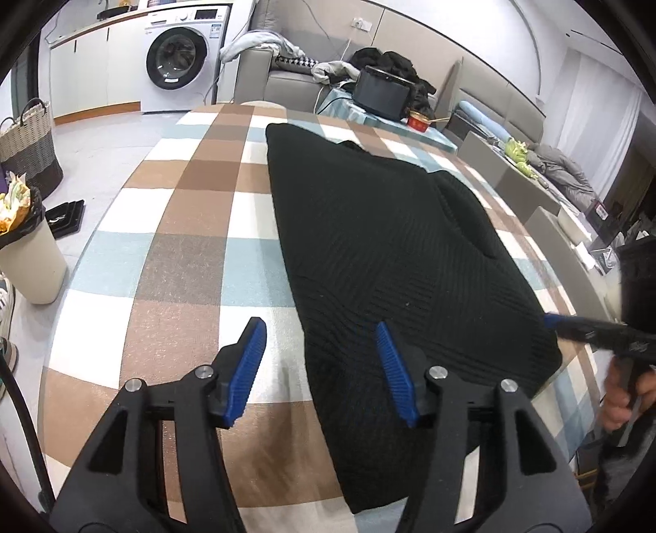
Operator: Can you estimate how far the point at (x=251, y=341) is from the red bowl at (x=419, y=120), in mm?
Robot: Just about 1381 mm.
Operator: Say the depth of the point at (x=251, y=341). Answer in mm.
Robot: 101 mm.
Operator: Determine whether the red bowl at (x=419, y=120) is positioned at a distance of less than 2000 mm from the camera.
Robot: Yes.
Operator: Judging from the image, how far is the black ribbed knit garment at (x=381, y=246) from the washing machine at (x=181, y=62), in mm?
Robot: Somewhere around 2179 mm.
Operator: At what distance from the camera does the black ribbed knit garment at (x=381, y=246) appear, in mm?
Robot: I'd say 225 mm.
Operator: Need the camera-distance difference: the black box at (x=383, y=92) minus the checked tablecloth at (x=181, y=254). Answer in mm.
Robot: 817 mm, approximately.
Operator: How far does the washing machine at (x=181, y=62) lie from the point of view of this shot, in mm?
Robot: The depth is 1299 mm.
